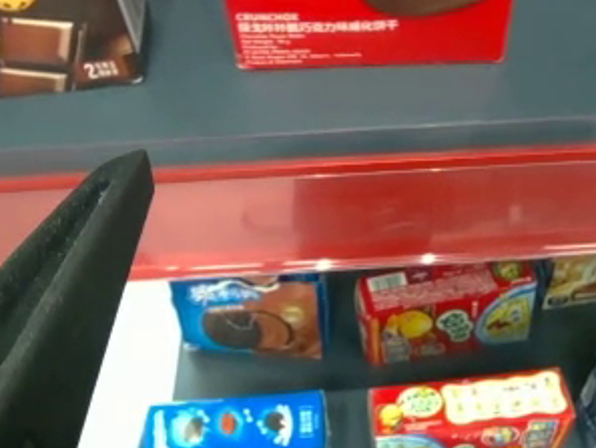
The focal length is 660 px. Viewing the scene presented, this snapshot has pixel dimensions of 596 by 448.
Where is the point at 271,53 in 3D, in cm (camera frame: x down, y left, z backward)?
(-5.6, 0.8, -21.4)

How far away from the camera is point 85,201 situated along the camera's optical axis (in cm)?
11.2

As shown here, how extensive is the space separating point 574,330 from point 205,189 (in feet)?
1.407

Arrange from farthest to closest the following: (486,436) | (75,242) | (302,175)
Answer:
(486,436) > (302,175) > (75,242)

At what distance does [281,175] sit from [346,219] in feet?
0.081

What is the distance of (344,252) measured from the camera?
0.692ft

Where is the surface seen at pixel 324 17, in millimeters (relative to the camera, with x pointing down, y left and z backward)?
(-64, -8, -203)

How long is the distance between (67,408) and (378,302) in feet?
1.347

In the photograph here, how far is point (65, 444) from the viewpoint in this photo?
95mm

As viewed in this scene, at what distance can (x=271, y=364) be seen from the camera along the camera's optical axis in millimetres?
553

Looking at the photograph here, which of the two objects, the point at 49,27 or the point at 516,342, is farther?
the point at 516,342

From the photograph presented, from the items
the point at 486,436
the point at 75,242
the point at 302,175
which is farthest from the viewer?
the point at 486,436

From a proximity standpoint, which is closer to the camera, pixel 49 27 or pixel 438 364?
pixel 49 27

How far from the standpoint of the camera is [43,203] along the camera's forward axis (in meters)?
0.212

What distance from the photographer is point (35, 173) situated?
8.50 inches

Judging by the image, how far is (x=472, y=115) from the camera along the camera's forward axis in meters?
0.202

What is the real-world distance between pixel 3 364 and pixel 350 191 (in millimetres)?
132

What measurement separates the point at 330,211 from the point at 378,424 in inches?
11.08

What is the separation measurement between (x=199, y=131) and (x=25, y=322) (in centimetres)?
12.7

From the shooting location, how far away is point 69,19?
0.701 feet

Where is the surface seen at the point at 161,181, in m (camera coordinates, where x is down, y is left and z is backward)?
(-0.013, 0.041, -0.205)

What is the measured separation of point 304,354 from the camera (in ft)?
1.809

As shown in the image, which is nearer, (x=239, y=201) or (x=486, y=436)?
(x=239, y=201)
